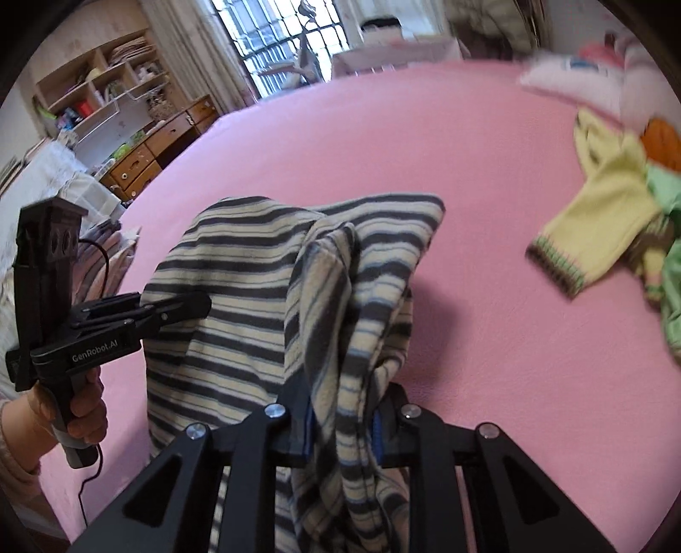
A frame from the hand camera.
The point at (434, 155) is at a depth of 0.286 meters.
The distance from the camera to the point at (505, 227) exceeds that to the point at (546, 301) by 0.046 meters.
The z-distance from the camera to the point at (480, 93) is 0.405 meters.
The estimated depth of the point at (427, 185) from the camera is 0.256 meters.
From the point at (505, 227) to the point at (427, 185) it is 0.097 meters.
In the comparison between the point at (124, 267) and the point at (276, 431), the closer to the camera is the point at (276, 431).
